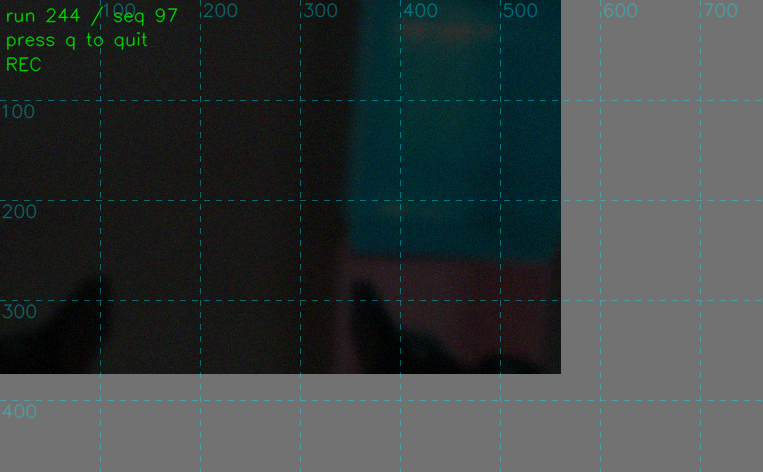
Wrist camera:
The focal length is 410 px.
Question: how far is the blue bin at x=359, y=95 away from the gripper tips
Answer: 35.3 centimeters

